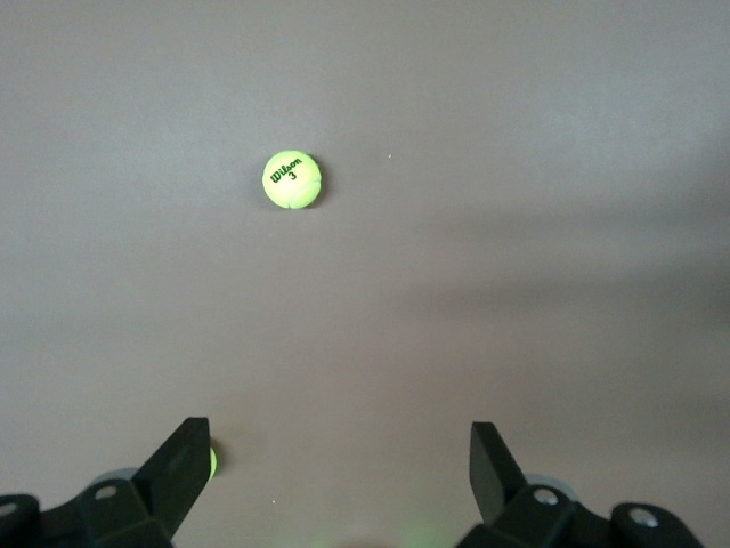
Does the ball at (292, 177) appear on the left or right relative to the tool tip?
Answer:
Left.
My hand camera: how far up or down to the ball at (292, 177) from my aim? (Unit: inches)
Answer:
5.8 in up.
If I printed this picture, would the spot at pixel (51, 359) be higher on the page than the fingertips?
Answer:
Yes.
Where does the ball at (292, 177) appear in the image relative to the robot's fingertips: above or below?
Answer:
Above.
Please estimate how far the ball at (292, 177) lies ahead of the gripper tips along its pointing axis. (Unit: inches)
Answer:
14.2 in.
